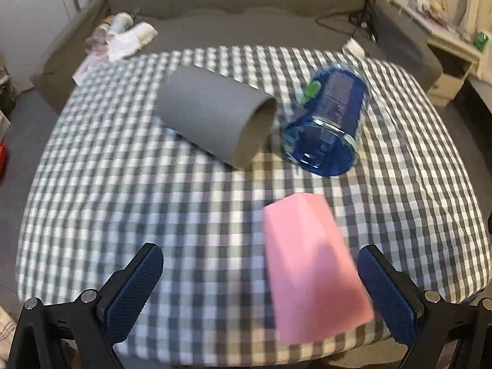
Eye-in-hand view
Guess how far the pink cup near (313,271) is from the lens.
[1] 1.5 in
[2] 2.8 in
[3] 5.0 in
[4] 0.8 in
3
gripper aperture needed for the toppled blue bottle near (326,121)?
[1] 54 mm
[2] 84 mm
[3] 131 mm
1
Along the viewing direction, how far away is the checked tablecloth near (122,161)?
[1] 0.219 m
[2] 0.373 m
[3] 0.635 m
1
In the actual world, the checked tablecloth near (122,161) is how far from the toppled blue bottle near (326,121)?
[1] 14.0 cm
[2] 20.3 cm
2
